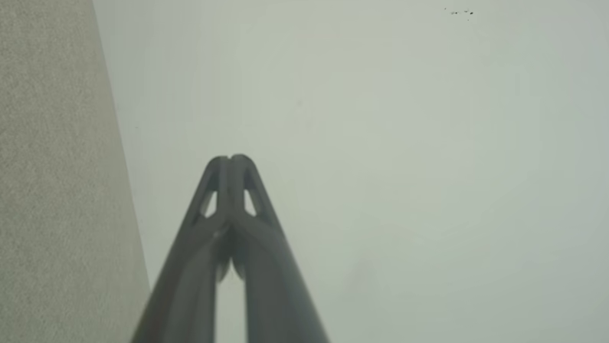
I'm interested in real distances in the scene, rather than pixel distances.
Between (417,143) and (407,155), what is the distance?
0.031 m

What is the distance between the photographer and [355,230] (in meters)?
0.838

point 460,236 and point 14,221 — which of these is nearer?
point 14,221

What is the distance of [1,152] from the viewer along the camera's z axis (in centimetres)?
18.4

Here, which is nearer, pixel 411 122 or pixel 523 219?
pixel 411 122

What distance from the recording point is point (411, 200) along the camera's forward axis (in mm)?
805

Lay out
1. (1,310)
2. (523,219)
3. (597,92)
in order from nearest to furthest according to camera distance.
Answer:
(1,310) < (597,92) < (523,219)

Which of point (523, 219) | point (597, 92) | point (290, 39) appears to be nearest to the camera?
point (290, 39)

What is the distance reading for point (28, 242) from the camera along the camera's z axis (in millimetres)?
214

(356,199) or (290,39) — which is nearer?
(290,39)

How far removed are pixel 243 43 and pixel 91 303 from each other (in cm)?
42.8

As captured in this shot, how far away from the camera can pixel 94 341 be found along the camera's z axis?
0.322 m

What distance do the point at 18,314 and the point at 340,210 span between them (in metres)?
0.653

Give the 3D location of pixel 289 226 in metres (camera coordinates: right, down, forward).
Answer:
(-0.034, 0.117, 0.817)

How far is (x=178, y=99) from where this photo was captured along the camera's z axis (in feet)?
2.049

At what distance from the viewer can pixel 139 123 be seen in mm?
643

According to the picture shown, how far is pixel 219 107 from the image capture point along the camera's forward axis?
0.644 meters

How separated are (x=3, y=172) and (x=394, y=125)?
621 millimetres

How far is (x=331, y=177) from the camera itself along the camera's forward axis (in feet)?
2.505

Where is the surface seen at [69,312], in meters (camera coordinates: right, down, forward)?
(-0.181, 0.111, 0.271)

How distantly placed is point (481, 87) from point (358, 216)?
0.337 meters

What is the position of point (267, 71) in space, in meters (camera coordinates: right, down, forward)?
(-0.062, -0.167, 0.616)

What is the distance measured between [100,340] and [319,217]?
53.8 centimetres
